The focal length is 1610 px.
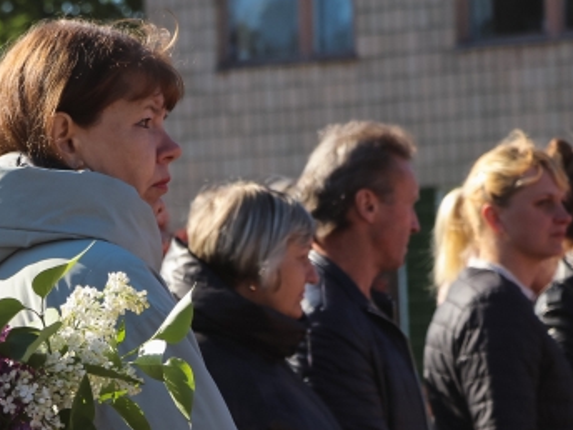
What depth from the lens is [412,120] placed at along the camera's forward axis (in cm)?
1624

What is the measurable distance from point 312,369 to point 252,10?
41.6 feet

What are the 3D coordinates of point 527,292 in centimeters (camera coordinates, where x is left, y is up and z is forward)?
(-79, -26, 542)

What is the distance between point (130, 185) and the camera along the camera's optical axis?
329cm

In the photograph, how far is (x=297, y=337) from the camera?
4.09 meters

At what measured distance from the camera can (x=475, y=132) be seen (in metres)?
16.1

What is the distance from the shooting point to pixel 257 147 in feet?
54.6

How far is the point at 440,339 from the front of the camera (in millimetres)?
5264

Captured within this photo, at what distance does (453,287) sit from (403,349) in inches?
25.4

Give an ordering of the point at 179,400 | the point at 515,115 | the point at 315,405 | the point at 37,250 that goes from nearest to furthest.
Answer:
the point at 179,400, the point at 37,250, the point at 315,405, the point at 515,115

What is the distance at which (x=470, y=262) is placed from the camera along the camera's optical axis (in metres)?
5.45

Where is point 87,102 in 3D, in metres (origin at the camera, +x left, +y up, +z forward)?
(0.41, 0.23, 3.35)

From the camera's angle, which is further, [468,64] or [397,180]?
[468,64]

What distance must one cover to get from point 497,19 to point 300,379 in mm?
12534

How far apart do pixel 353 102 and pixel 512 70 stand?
159 cm

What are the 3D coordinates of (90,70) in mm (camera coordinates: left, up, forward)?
(407, 301, 3356)

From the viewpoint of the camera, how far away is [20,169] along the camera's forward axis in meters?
3.15

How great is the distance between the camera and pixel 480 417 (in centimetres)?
503

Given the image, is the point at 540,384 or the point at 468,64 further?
the point at 468,64

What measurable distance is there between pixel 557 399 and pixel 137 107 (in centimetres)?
222

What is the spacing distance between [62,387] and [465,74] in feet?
45.9

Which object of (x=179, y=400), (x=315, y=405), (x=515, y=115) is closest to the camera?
(x=179, y=400)

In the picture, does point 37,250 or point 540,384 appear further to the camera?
point 540,384
